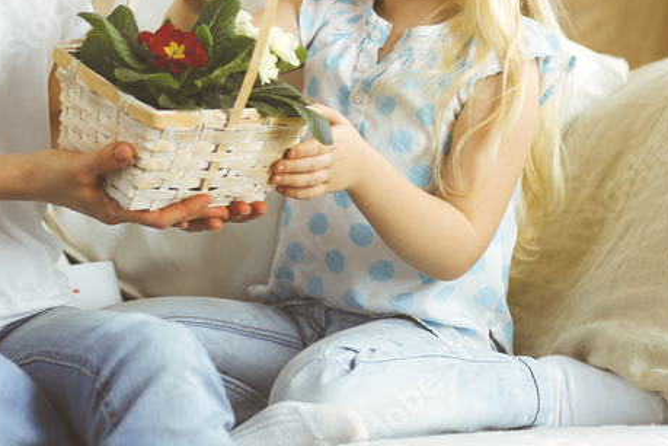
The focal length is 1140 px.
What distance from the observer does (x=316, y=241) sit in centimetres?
123

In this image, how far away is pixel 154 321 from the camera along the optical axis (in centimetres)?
96

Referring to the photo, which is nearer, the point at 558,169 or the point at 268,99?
the point at 268,99

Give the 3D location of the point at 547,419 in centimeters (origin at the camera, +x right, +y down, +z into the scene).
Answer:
(20, 18, 108)

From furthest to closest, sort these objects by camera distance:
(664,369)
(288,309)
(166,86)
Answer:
(288,309)
(664,369)
(166,86)

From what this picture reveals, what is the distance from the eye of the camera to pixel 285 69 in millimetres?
986

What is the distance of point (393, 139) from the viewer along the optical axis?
3.85ft

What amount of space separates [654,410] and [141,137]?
0.55 meters

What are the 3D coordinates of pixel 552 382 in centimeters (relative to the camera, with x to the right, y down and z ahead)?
(21, 15, 109)

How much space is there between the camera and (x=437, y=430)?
1.04m

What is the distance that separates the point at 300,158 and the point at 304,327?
0.31 metres

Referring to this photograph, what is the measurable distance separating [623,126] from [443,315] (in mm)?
333

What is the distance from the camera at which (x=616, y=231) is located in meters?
1.22

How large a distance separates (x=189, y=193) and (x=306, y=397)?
0.23 m

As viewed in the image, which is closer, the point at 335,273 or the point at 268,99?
the point at 268,99

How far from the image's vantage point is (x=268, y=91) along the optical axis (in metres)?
0.91

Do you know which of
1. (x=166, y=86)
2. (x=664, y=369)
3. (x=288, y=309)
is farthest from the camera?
(x=288, y=309)

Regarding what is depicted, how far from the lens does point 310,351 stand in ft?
3.58

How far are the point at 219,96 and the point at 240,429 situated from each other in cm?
29

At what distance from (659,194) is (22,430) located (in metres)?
0.66

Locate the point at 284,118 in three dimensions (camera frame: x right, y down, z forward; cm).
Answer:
(-4, -8, 91)

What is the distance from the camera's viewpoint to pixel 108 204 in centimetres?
95

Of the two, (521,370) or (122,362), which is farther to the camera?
(521,370)
